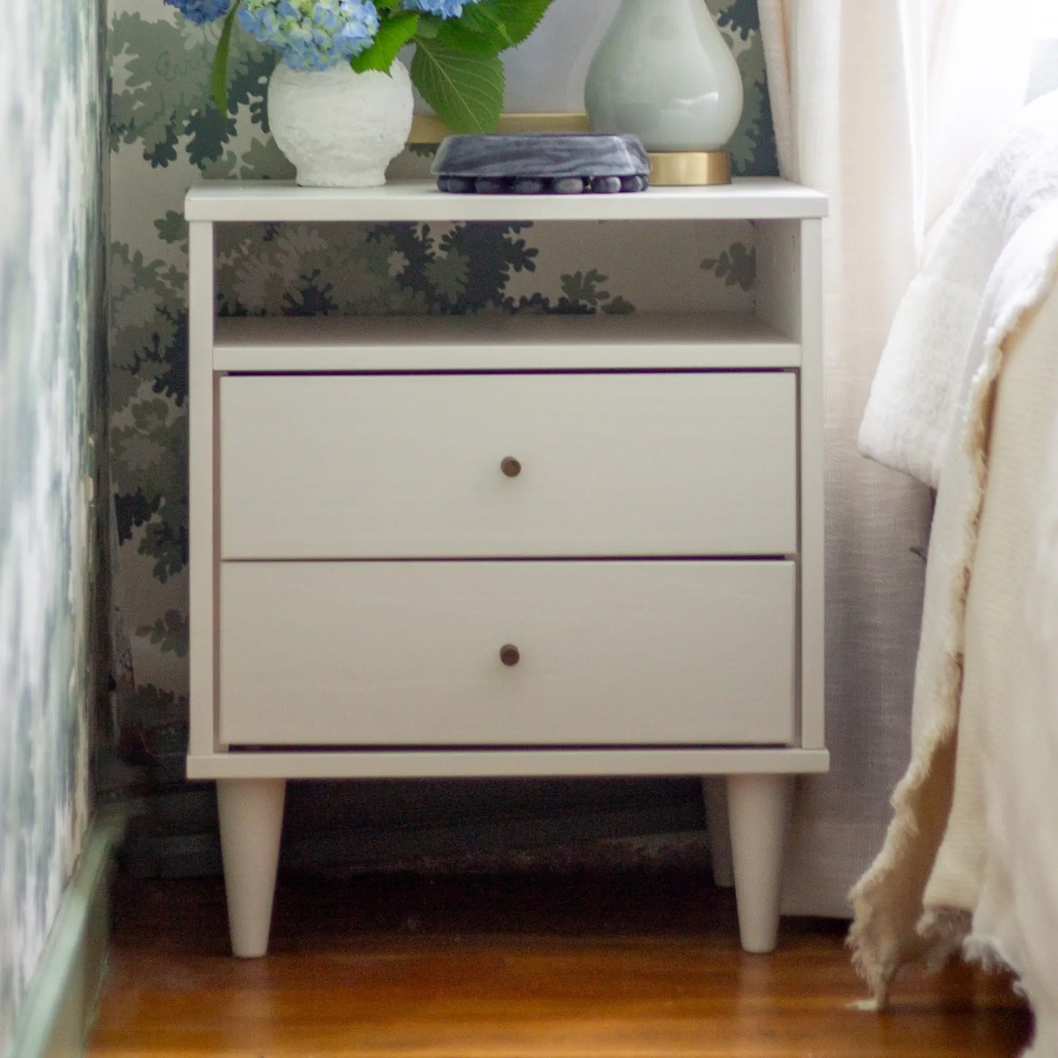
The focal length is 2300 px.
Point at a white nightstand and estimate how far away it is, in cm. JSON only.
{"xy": [509, 539], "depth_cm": 179.1}
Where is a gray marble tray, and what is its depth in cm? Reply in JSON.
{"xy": [542, 164], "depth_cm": 178.3}
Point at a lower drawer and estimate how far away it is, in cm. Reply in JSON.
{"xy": [520, 687], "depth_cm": 180.2}
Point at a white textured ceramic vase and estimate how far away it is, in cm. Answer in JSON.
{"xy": [341, 123], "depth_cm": 188.9}
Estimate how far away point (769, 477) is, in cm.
179.2
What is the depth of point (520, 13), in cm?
198.7
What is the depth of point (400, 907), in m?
2.017
